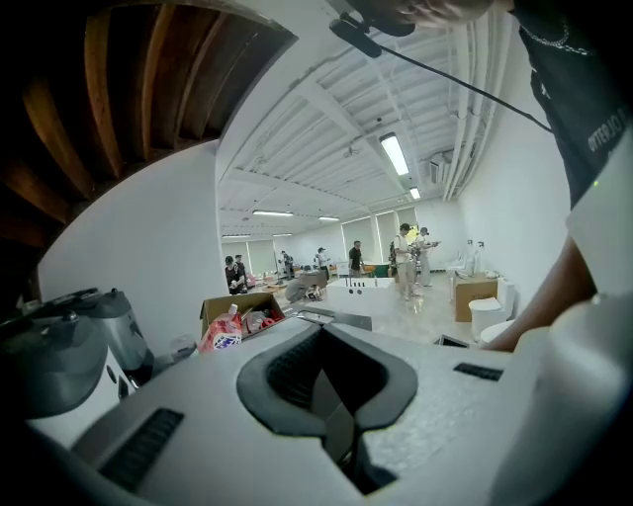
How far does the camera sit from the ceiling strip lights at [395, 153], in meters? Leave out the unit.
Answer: 1.61
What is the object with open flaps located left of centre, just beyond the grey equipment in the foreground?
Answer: It is an open cardboard box containing assorted items.
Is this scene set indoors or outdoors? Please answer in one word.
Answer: Indoors
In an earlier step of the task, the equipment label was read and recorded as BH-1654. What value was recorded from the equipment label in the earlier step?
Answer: The value recorded from the equipment label was BH-1654.
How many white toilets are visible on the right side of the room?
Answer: One toilet
